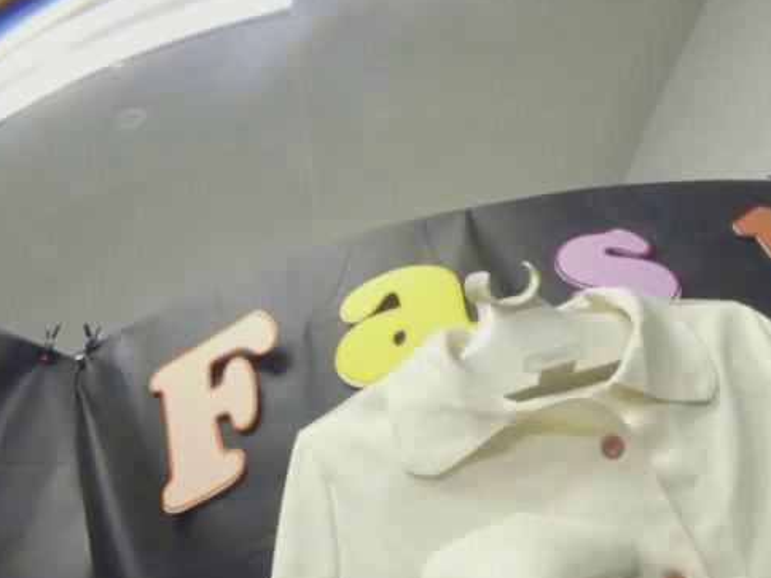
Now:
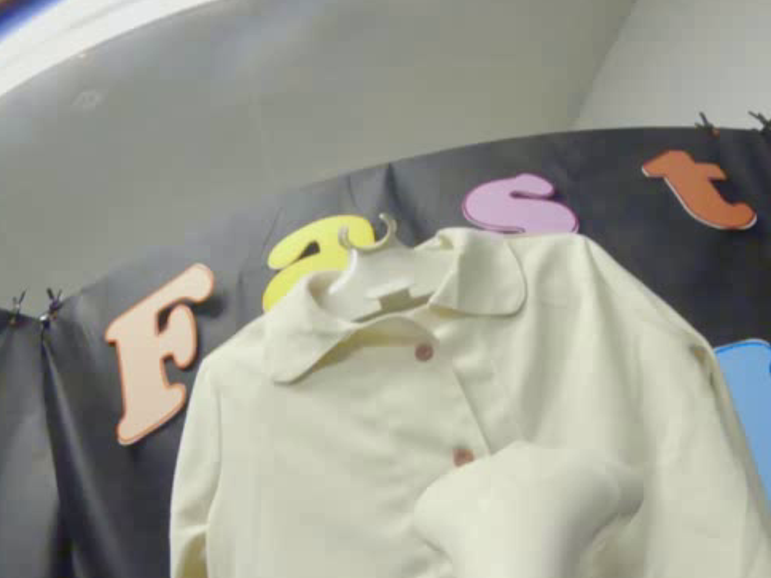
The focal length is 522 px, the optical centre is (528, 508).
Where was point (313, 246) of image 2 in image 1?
[391, 298]
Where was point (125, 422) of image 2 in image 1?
[171, 487]
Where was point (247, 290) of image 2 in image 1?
[317, 345]
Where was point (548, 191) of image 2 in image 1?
[644, 249]
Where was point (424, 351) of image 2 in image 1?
[613, 444]
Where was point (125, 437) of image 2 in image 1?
[171, 504]
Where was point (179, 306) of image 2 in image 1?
[236, 358]
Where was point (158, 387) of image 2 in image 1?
[211, 451]
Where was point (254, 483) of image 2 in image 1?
out of view
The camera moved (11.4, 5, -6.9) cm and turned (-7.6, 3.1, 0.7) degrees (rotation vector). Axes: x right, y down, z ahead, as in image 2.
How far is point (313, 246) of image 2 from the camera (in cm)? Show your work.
Same point in image 1: (391, 298)
Lens distortion: too large to triangulate
Depth ≈ 76.2 cm
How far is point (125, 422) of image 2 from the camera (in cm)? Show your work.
Same point in image 1: (171, 487)
Lens distortion: too large to triangulate
Depth ≈ 68.6 cm
